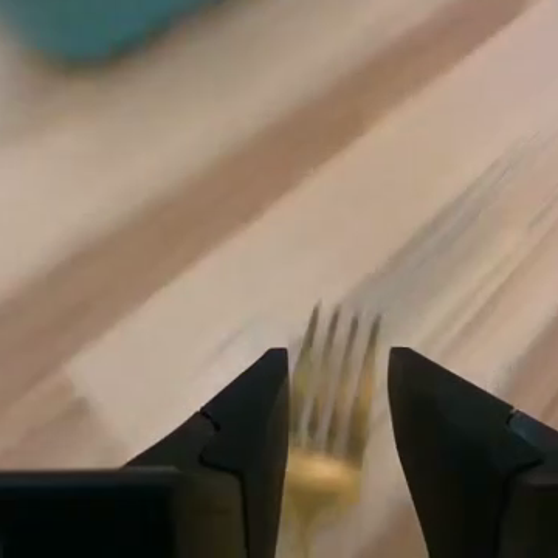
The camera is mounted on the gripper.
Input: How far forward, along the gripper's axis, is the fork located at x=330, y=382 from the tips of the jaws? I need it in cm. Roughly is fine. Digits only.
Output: 4
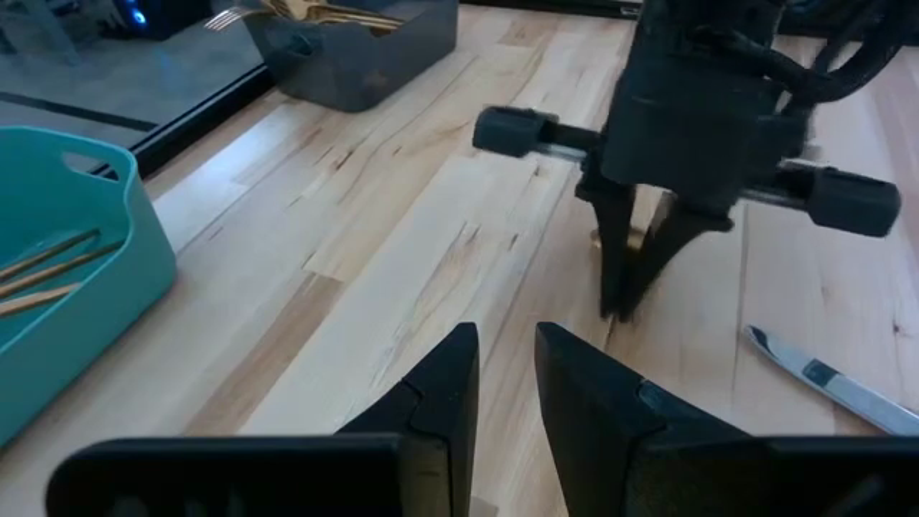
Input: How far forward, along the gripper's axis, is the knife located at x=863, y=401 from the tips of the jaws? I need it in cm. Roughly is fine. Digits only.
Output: 8
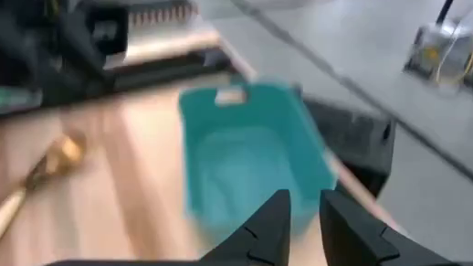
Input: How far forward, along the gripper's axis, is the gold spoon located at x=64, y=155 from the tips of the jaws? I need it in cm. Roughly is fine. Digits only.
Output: 23
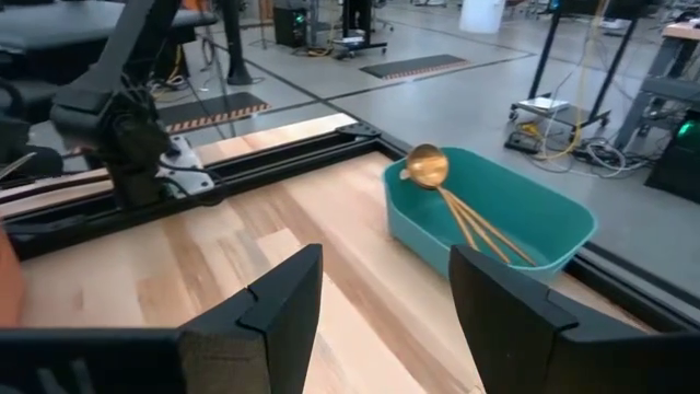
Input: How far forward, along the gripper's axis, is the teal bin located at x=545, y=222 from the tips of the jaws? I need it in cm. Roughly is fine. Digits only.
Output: 27
